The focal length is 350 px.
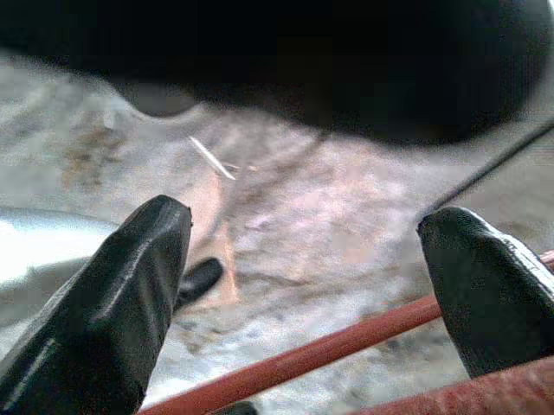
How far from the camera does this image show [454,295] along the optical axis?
0.280 ft

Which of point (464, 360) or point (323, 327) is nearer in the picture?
point (464, 360)

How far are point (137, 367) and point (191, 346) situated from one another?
71.8cm

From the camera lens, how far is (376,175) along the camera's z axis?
0.863 m

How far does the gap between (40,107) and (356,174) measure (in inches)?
32.77

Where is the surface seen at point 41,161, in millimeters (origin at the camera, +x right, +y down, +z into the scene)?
(-577, -110, 868)

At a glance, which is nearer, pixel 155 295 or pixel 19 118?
pixel 155 295

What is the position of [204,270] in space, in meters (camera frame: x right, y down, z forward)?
(-0.155, 0.141, 0.765)

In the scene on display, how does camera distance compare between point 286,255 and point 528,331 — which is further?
point 286,255

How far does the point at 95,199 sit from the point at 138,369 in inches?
34.17

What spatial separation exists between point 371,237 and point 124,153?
2.085 feet

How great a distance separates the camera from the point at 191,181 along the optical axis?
851mm

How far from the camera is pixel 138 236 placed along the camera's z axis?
74 millimetres

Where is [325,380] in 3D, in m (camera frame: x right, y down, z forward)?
(0.101, 0.353, 0.708)

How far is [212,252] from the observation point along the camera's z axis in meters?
0.793

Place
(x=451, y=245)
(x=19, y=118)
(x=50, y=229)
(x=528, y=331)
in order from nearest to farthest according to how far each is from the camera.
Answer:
(x=528, y=331) < (x=451, y=245) < (x=50, y=229) < (x=19, y=118)

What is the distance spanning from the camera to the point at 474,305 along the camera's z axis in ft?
0.252

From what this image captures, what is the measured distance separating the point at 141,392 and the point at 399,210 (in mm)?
828

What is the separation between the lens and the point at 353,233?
0.815 metres

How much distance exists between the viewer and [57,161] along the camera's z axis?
868mm

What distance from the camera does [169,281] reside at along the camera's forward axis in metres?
0.084

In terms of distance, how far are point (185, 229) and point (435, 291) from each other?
0.234 ft

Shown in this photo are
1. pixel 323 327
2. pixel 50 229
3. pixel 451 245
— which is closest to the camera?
pixel 451 245
